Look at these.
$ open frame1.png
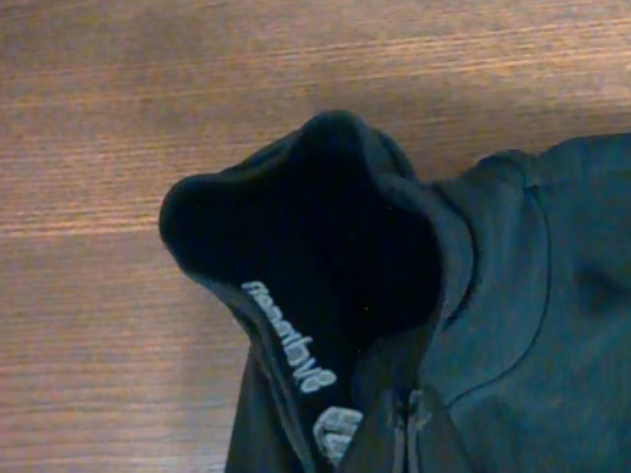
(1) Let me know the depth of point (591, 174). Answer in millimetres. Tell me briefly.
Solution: Close to 205 mm.
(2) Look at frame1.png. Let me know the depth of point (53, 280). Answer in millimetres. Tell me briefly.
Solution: 268 mm, roughly.
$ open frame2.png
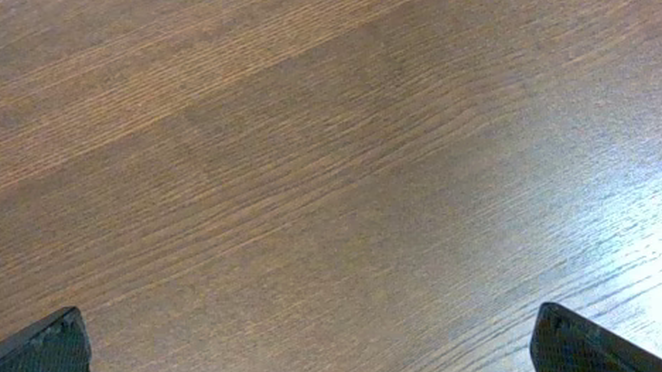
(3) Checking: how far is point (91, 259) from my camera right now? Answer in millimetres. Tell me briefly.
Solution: Estimated at 308 mm.
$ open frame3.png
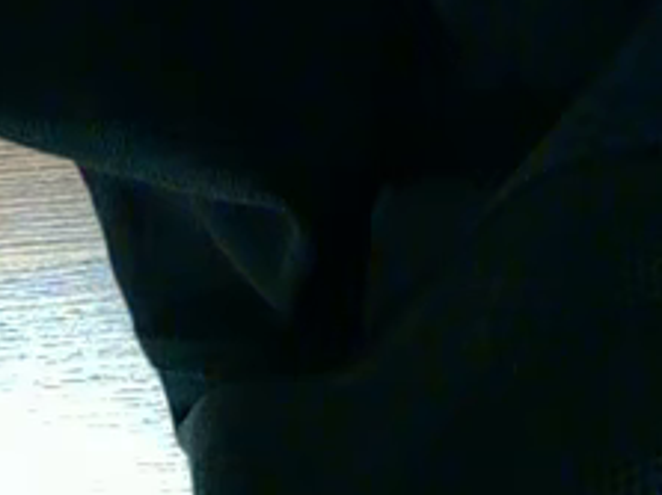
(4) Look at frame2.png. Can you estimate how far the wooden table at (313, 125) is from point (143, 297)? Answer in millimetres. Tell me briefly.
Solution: approx 167 mm
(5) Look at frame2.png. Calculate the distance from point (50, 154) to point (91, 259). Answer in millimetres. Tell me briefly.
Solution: Roughly 77 mm.
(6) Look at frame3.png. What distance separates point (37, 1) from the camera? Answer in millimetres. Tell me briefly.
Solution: Maybe 179 mm.
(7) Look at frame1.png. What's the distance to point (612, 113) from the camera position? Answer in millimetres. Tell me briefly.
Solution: Looks like 205 mm.
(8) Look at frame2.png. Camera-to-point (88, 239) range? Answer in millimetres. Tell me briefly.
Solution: Estimated at 308 mm.
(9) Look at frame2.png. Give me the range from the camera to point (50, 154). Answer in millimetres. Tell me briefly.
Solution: About 304 mm from the camera.
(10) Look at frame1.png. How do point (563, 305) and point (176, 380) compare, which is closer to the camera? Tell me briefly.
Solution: Point (563, 305), it seems.
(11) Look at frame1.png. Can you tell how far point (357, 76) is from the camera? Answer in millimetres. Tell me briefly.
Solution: Depth: 230 mm.
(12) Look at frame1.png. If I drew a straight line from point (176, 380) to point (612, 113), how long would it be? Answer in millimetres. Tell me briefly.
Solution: roughly 210 mm
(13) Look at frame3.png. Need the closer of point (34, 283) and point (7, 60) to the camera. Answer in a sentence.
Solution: That's point (7, 60).
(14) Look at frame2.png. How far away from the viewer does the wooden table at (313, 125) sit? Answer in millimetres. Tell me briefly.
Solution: Depth: 325 mm.
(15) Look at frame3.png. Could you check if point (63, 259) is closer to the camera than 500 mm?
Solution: yes
